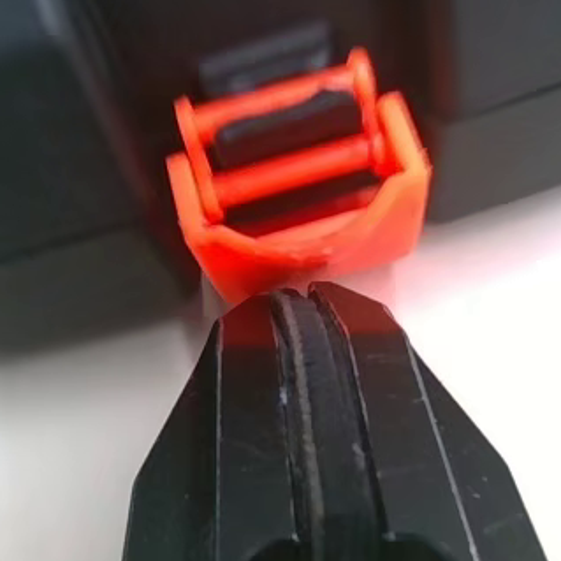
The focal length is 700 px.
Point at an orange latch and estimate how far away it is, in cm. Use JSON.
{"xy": [366, 227], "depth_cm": 8.1}
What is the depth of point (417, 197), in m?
0.08
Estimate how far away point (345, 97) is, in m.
0.08
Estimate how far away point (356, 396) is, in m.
0.06
